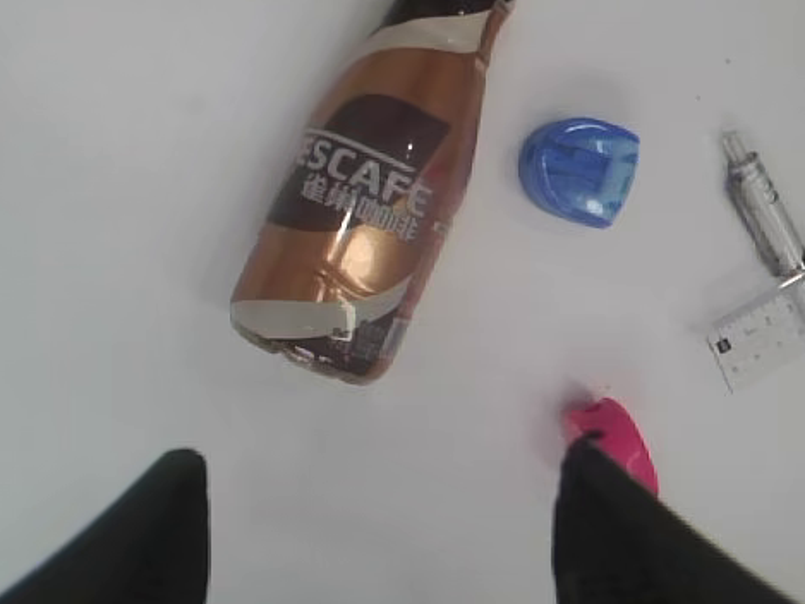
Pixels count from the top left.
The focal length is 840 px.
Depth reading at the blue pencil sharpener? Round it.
12 in
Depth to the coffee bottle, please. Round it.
10 in
